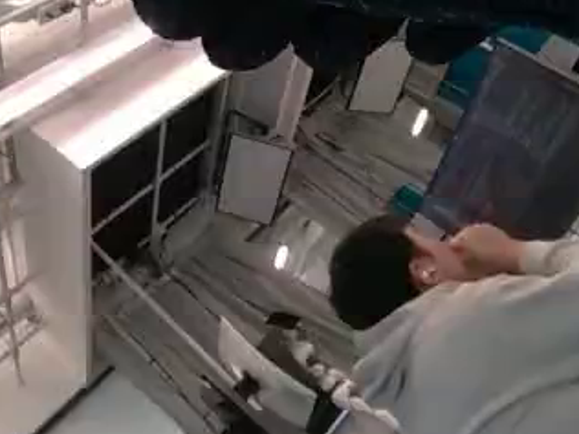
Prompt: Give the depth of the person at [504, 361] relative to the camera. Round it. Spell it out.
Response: one hundred five centimetres

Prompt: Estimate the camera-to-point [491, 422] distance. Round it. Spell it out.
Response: one hundred four centimetres

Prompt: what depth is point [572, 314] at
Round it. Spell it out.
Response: one hundred three centimetres

